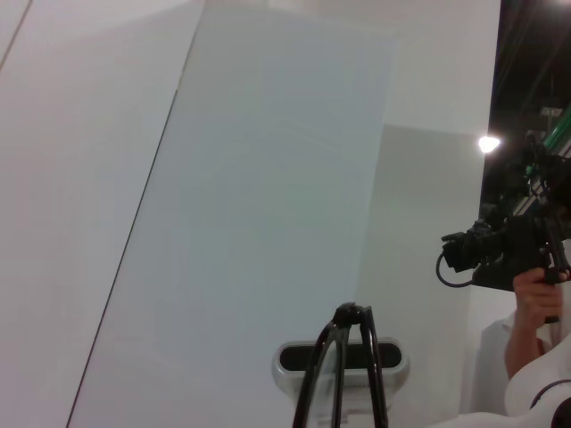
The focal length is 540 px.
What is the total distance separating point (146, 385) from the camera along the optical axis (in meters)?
0.82

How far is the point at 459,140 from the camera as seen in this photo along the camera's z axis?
2111 millimetres

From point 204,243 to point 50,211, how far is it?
0.886 feet

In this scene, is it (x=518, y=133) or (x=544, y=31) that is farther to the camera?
(x=518, y=133)

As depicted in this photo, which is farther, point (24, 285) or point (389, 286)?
point (389, 286)

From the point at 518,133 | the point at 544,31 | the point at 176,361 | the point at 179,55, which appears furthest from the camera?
the point at 518,133

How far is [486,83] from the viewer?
2226 millimetres

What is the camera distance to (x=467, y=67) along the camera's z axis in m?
2.27

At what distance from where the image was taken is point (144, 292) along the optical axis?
880 mm

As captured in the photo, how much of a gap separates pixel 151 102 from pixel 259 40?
27.5 centimetres

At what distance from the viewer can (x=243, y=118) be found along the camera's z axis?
1.01m

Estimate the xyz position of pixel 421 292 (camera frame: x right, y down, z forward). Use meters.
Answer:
(0.475, 0.254, 1.825)

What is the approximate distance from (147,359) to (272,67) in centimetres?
58.9

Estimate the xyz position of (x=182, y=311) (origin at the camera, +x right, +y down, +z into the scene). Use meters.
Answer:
(-0.155, 0.152, 0.866)

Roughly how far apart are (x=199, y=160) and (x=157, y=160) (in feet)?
0.25

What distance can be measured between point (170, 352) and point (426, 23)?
2.03m

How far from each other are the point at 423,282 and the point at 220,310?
114.0 cm

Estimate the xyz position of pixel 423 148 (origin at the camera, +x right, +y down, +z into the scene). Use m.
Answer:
(0.554, -0.263, 2.104)

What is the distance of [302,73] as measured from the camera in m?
1.05

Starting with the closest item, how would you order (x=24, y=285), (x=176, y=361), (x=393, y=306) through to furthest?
1. (x=24, y=285)
2. (x=176, y=361)
3. (x=393, y=306)

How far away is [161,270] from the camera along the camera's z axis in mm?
894

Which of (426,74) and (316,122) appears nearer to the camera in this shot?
(316,122)

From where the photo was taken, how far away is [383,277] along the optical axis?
1.86 m
